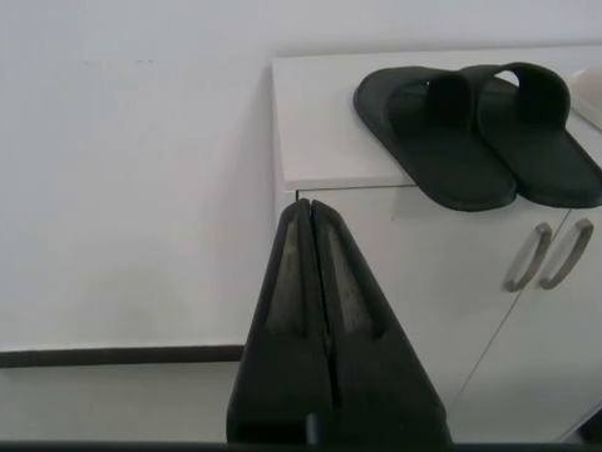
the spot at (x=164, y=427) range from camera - 68.0 cm
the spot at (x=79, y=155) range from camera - 45.3 cm
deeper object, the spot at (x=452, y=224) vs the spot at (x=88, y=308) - The spot at (x=88, y=308)
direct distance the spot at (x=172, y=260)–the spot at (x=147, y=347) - 24.2 cm
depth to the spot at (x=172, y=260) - 58.0 cm
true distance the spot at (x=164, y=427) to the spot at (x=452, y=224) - 62.4 cm
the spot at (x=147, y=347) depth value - 72.4 cm
